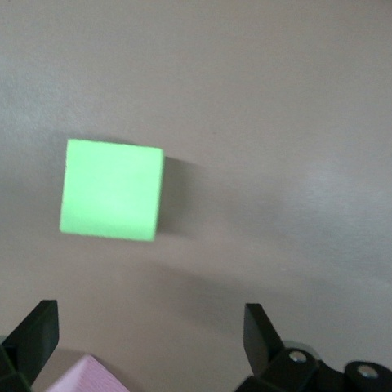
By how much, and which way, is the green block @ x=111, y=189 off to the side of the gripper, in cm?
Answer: I'd say 2.7 centimetres to the left.
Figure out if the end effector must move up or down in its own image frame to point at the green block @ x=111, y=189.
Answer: It has to go up to point at the green block @ x=111, y=189.
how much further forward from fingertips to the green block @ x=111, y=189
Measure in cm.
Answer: Approx. 4.0 centimetres.
